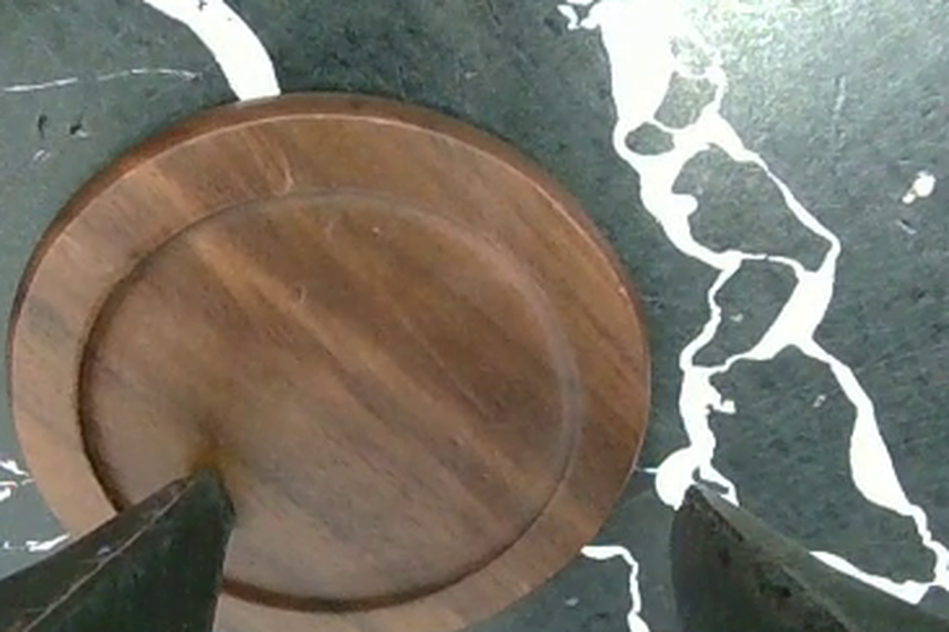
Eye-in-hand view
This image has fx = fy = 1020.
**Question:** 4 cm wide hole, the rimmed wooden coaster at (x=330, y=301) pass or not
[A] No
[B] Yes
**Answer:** A

